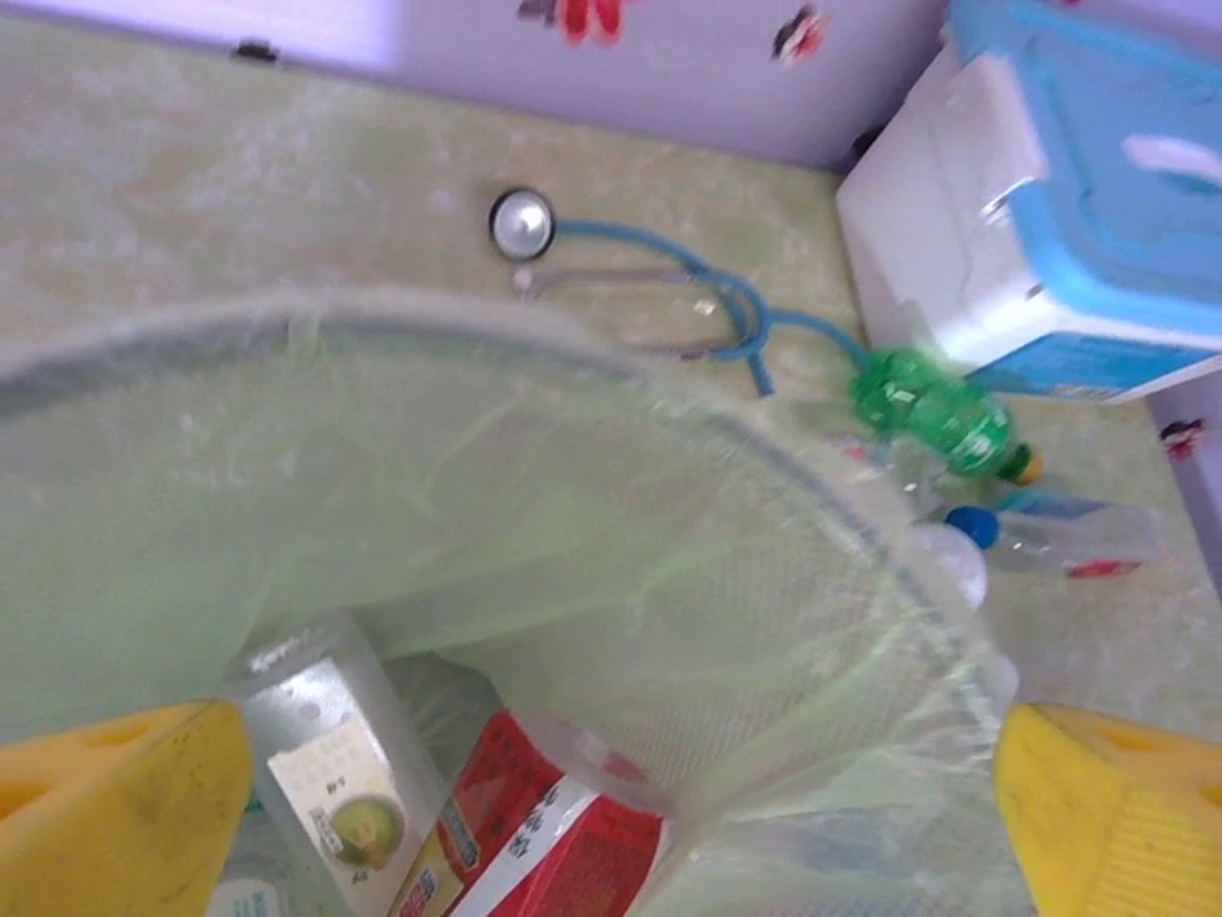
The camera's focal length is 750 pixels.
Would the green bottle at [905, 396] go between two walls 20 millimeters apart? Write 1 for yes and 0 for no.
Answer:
0
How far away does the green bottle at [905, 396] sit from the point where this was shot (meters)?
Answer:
0.506 meters
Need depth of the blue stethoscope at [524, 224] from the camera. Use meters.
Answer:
0.479 meters
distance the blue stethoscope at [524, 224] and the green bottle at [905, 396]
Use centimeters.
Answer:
27.8 centimeters
